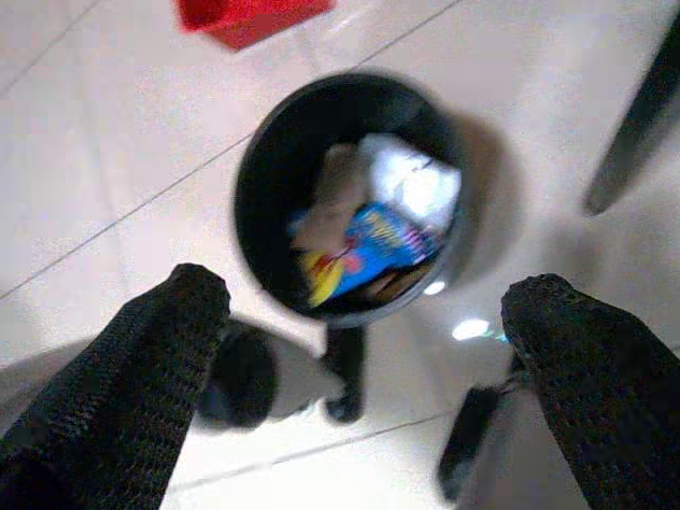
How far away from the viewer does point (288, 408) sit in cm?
45.1

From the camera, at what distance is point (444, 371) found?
610 mm

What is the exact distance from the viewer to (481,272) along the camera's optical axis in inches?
23.47

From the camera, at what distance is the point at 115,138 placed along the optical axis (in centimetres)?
94.2

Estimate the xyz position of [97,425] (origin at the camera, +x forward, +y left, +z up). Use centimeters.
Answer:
(6.2, 3.4, -2.4)

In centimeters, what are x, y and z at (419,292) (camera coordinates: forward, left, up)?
(42.0, -7.6, -3.6)

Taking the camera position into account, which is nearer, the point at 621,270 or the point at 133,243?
the point at 621,270

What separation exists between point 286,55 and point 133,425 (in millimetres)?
780

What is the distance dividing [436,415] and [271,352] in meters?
0.310

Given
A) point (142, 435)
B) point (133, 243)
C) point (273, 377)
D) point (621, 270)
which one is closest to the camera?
point (142, 435)

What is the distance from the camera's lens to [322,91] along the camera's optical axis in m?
0.466

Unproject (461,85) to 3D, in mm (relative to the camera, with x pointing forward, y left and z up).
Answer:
(620, -174, 243)

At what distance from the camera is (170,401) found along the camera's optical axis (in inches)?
2.97

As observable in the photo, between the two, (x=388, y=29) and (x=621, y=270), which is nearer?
(x=621, y=270)

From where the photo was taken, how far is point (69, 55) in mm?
1029

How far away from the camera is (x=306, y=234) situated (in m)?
0.528

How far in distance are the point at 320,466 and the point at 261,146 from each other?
497 millimetres

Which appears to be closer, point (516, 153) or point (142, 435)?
point (142, 435)

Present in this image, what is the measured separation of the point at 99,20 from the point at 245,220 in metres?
0.807

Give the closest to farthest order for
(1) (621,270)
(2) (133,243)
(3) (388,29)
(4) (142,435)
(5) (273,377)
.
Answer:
(4) (142,435)
(5) (273,377)
(1) (621,270)
(3) (388,29)
(2) (133,243)

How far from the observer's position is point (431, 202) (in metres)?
0.483

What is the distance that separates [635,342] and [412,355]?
1.896 feet
